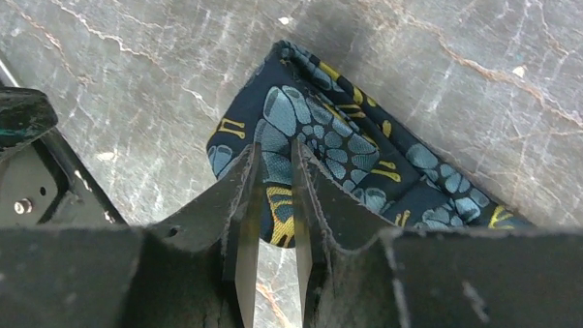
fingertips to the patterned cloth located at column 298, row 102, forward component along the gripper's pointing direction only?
Roughly 1.3 cm ahead of the tips.
